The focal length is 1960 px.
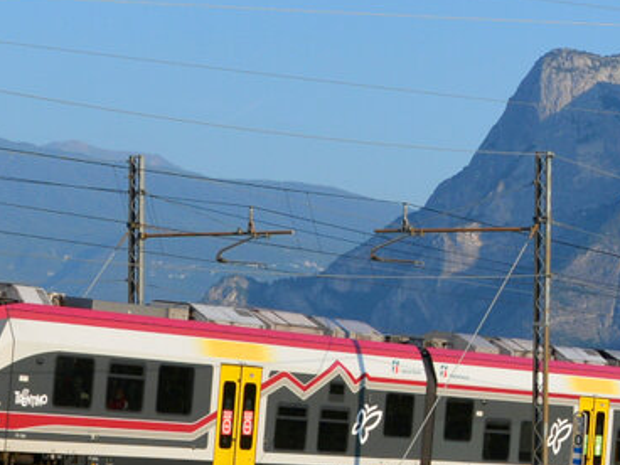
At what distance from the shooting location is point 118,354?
3704 centimetres

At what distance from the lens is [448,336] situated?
149ft

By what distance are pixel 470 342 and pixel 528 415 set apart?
2146mm

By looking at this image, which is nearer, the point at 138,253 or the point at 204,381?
the point at 204,381

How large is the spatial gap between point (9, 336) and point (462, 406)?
12043 mm

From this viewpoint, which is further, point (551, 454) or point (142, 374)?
point (551, 454)

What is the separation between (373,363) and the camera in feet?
137

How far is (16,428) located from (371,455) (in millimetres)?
9027

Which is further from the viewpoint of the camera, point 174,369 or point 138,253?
point 138,253

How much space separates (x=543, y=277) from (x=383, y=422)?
5.01 meters

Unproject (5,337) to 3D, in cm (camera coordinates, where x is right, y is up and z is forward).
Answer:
(-535, -187, 3546)

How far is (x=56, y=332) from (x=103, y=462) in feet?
8.81

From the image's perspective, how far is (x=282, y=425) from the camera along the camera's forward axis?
39930 millimetres

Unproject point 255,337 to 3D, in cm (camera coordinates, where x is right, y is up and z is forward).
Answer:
(-109, -212, 3965)

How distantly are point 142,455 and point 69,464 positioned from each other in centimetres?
150

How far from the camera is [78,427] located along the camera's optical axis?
3646cm

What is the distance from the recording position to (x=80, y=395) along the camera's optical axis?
36470 mm

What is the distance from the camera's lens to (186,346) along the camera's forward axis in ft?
125

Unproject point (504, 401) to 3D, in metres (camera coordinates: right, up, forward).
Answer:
(4.42, -3.86, 44.46)

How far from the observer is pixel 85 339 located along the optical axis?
36.6m

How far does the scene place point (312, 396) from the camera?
40410mm
